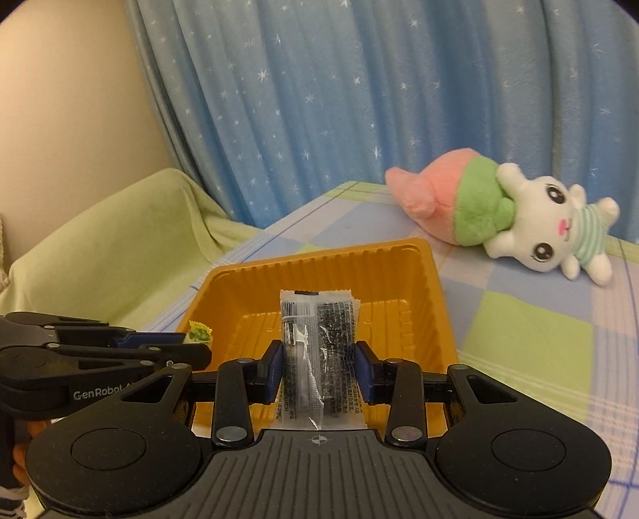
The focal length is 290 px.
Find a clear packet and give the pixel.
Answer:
(319,352)

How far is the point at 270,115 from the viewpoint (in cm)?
78.4

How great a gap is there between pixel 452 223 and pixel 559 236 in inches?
5.66

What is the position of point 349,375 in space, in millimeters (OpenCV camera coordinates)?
(14, 44, 129)

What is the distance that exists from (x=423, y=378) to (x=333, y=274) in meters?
0.261

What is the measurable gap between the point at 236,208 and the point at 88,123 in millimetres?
887

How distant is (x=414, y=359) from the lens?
0.274m

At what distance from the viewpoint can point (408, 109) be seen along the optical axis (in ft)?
1.781

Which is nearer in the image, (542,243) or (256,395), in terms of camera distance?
(256,395)

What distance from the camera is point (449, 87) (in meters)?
0.484

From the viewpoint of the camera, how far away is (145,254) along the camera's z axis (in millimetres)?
1129

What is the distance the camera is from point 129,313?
44.34 inches

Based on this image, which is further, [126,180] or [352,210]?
[126,180]

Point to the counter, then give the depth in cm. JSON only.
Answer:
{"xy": [531, 327], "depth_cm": 26.2}

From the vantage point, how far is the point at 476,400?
0.066 metres

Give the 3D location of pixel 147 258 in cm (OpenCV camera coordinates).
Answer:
(-73.7, -8.1, 114.1)

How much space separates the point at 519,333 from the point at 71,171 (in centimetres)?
160.8

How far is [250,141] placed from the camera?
1.001m

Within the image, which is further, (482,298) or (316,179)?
(316,179)
